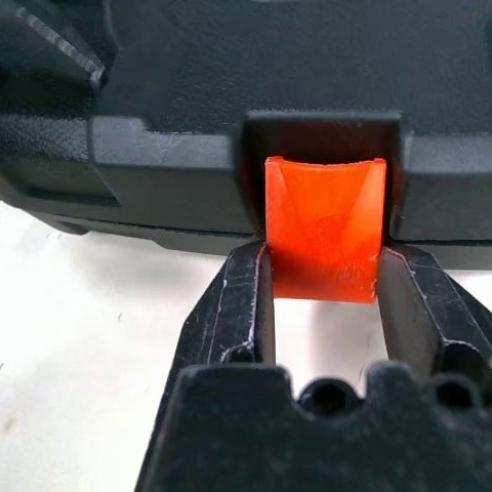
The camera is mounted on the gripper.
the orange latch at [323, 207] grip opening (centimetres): 3
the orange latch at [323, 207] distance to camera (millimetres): 98
